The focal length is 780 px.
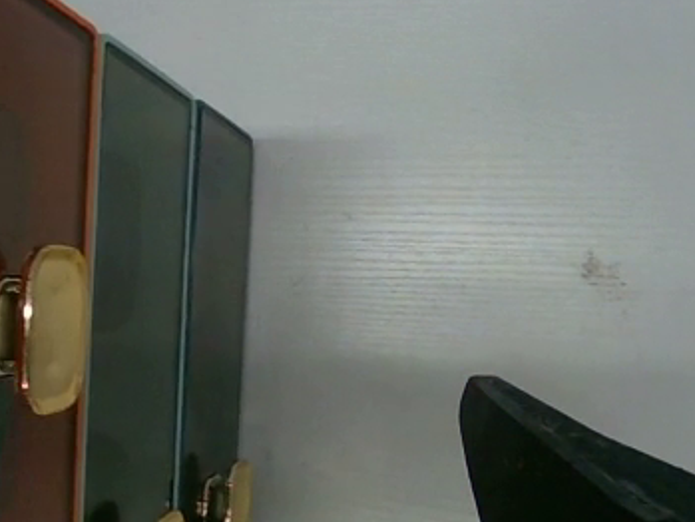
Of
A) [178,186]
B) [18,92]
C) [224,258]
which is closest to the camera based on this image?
[18,92]

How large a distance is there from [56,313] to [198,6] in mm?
254

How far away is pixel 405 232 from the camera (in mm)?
360

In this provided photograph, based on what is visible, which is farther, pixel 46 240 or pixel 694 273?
pixel 694 273

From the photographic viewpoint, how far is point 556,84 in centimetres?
35.3

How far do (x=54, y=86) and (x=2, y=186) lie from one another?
1.33 inches

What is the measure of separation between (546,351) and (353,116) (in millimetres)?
137

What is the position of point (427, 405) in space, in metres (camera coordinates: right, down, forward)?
(0.035, 0.065, 0.354)

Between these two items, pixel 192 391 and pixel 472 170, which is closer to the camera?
pixel 192 391

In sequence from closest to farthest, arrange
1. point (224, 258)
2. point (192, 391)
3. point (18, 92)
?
point (18, 92), point (192, 391), point (224, 258)

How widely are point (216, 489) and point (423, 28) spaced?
0.223 meters

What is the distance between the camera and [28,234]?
177mm

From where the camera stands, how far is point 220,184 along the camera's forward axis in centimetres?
31.8

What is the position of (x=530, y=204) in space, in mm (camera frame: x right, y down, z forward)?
(79, -24, 352)

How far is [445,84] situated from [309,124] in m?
0.064

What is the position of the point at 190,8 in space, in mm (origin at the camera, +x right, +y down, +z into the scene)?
(-78, -124, 383)

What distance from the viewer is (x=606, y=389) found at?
0.343m

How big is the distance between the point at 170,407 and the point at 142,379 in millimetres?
30

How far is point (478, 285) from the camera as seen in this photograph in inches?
13.93

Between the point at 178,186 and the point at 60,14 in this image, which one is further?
the point at 178,186

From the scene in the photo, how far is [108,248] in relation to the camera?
221 mm

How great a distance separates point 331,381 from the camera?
362mm

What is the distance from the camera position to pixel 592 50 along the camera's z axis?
35.2 cm
